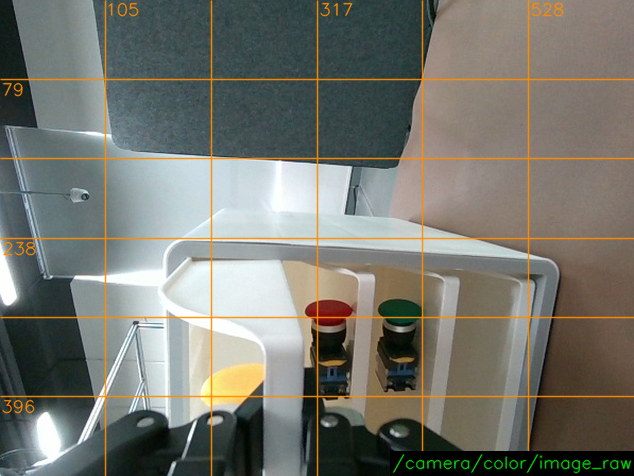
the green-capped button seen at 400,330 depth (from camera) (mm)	354
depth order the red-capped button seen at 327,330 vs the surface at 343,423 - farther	red-capped button seen at 327,330
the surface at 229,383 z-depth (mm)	222
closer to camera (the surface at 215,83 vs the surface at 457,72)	surface at 457,72
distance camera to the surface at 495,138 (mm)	424
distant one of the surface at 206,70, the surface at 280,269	surface at 206,70
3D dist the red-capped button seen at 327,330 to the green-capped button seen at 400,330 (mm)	68
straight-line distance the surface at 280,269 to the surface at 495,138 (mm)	290
